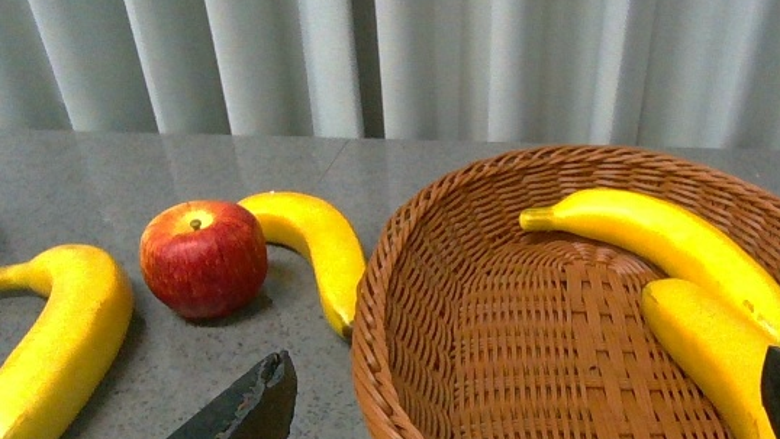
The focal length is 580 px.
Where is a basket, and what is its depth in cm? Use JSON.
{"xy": [527, 407], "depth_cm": 28.1}
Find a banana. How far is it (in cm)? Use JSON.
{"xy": [50, 375], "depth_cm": 27.1}
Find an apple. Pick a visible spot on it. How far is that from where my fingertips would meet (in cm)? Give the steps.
Where the fingertips would meet: pixel (510, 364), depth: about 10.0 cm
Apple: pixel (200, 248), depth: about 32.6 cm
Ahead = object depth - fingertip depth = 32.6 - 10.0 = 22.6 cm
Right of the fingertips: about -15.8 cm
Down from the fingertips: about -1.5 cm
Distance = sqrt(ahead^2 + right^2 + down^2) = sqrt(22.6^2 + (-15.8)^2 + (-1.5)^2) = 27.6 cm
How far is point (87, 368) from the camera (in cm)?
28.9
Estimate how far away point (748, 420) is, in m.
0.242
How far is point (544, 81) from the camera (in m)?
0.637
